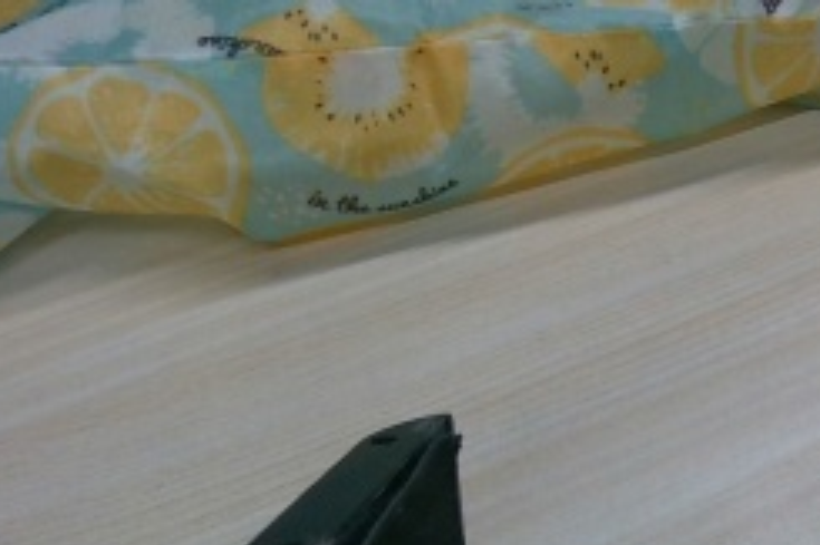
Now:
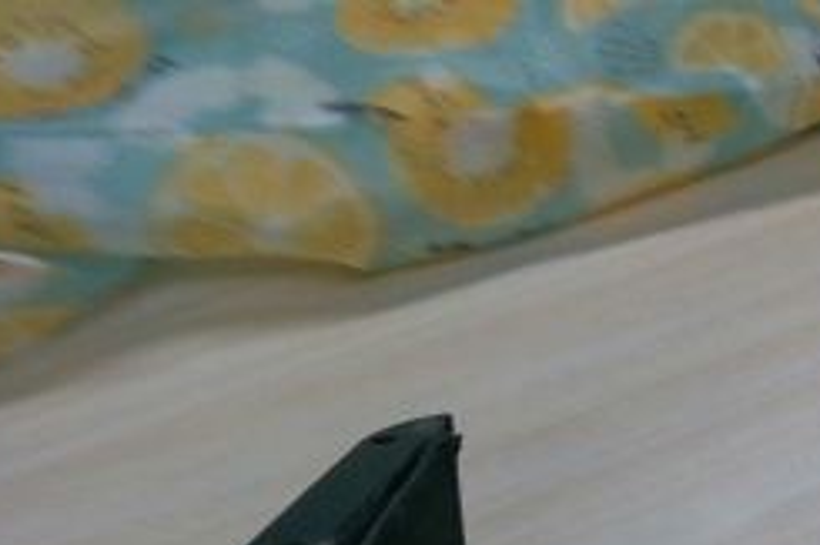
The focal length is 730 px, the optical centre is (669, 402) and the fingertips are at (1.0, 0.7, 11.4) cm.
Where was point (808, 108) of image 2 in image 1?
[754, 59]
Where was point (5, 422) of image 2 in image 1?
out of view
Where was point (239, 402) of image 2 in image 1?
[187, 371]
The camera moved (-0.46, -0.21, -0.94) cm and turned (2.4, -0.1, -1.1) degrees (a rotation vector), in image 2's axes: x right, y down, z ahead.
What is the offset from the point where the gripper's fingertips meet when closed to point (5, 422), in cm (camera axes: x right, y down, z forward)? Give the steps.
Match in image 1: out of view, so can't triangulate
Depth by eye ≈ 15.8 cm
Right of the camera ≈ -14.6 cm
Down from the camera ≈ 0.5 cm
From the fingertips = (right, down, depth) - fingertips = (-14.6, 0.5, 15.8) - (1.0, 0.7, 11.4) = (-15.6, -0.2, 4.4) cm
Between the fingers? no
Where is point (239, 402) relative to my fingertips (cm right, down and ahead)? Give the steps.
Match in image 1: (187, 371)
Lens distortion: small
Corrected for the turn = (187, 371) rotated by (-2.4, 0.1, 1.1) degrees = (190, 392)
Disparity in x = 190 - 239 = -49 px
Pixels from centre = 190 - 669 = -479 px
Depth = (focal length × move right - pixels from centre × move ahead) / disparity = (730 × (-0.46) - (-479) × (-0.94)) / (-49) = (-335.8 - 450.26) / (-49) = -786.06 / (-49) = 16.0 cm
Right of the camera = (x - centre x) × depth / focal length = (239 - 669) × 16.0 / 730 = -9.4 cm
Down from the camera = (y - centre y) × depth / focal length = (402 - 402) × 16.0 / 730 = 0.0 cm
From the fingertips = (right, down, depth) - fingertips = (-9.4, 0.0, 16.0) - (1.0, 0.7, 11.4) = (-10.4, -0.7, 4.6) cm
Between the fingers? no
